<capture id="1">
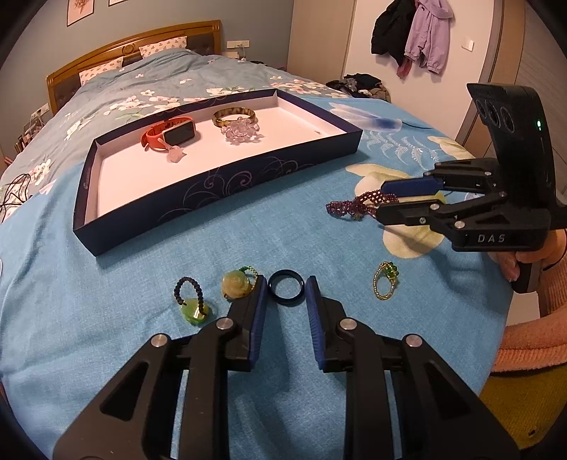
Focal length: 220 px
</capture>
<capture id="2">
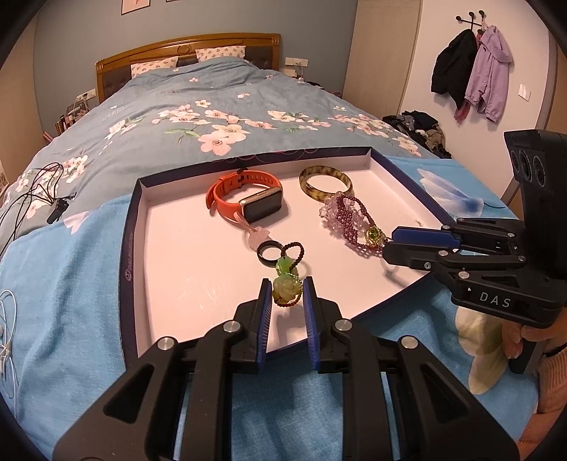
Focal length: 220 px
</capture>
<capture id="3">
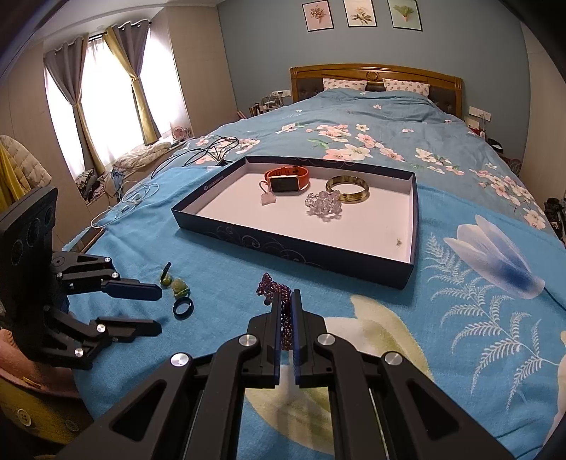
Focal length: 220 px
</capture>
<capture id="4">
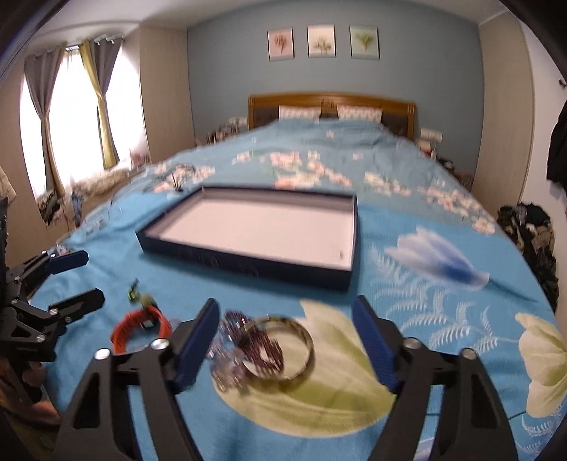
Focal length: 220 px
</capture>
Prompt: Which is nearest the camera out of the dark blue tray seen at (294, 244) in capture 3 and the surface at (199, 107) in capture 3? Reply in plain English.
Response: The dark blue tray seen at (294, 244) in capture 3 sits closer.

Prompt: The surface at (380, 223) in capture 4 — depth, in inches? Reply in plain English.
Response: 12.3 inches.

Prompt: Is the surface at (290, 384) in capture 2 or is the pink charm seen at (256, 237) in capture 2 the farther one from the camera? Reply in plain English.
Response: The more distant is the pink charm seen at (256, 237) in capture 2.

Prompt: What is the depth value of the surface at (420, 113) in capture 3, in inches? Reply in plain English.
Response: About 44.7 inches from the camera.

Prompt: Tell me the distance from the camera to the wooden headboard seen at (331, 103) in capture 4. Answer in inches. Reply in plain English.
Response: It's 71.3 inches away.

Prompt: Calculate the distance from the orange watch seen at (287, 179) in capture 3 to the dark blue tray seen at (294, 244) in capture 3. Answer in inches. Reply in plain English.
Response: Somewhere around 5.5 inches.

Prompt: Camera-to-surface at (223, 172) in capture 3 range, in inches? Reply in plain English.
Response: About 13.7 inches from the camera.

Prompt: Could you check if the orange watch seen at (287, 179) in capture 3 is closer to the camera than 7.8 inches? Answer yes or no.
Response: No.

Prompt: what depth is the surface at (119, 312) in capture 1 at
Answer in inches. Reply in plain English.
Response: Around 4.0 inches.

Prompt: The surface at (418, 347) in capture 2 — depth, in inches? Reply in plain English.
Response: The surface at (418, 347) in capture 2 sits about 2.4 inches away.

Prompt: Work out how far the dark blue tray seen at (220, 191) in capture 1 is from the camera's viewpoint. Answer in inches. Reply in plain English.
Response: It's about 6.6 inches away.

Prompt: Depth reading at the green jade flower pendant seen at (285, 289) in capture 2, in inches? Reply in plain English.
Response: It's roughly 4.8 inches from the lens.

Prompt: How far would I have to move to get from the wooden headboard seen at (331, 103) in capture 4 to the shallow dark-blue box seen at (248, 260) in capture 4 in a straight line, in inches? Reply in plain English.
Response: About 86.9 inches, straight-line.

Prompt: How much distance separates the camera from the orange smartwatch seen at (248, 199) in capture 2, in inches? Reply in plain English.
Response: Around 7.0 inches.

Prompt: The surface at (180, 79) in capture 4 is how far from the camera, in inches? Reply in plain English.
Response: It's about 78.4 inches away.

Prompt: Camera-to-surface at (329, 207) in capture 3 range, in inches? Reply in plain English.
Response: Somewhere near 10.2 inches.

